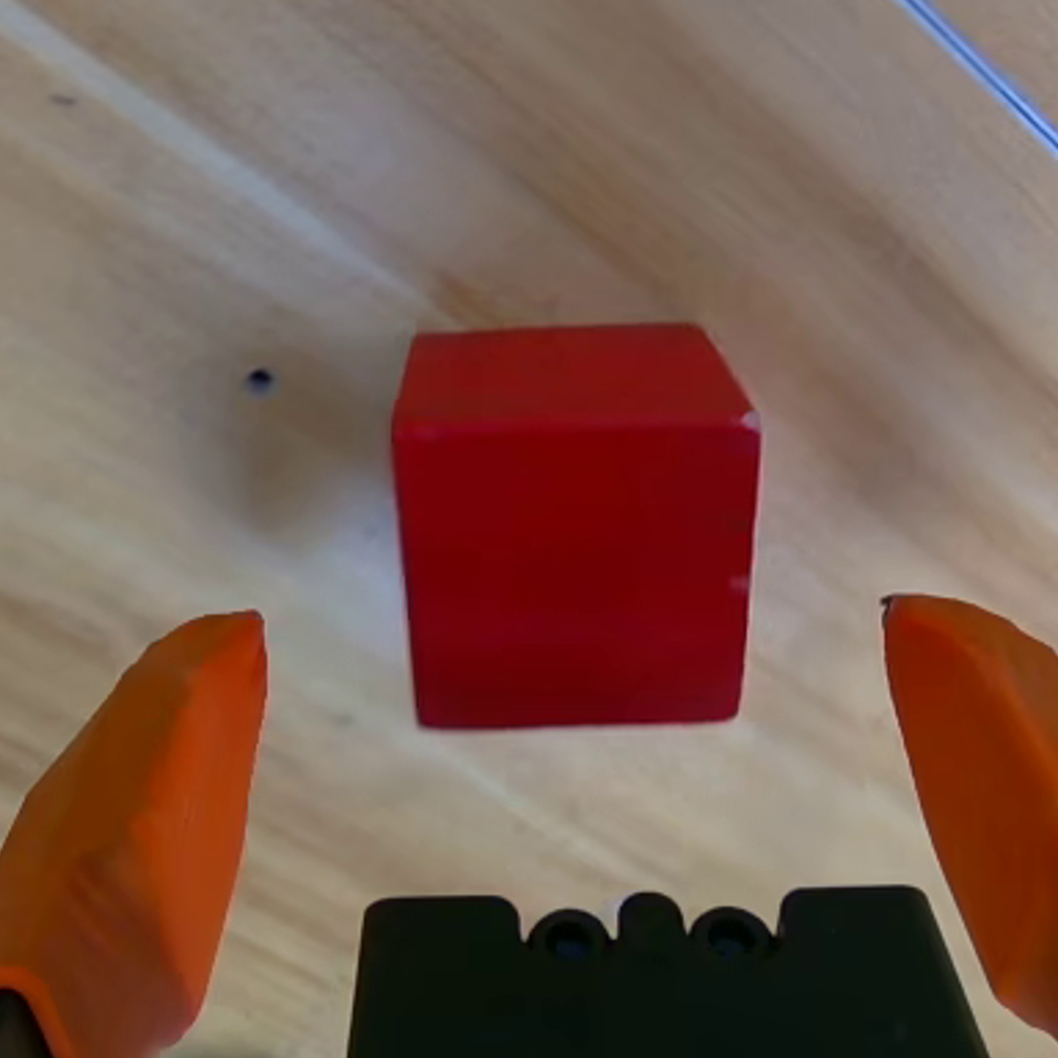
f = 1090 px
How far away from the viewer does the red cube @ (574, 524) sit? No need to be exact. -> about 12 centimeters
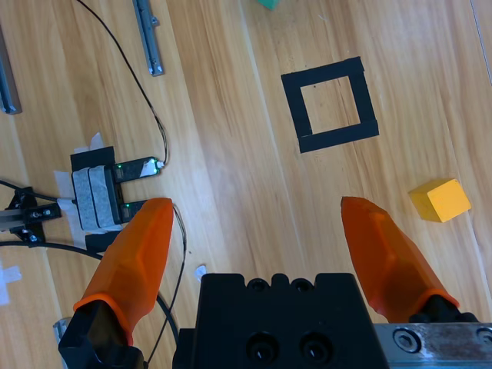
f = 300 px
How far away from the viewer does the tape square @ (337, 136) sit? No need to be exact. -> about 38 centimeters
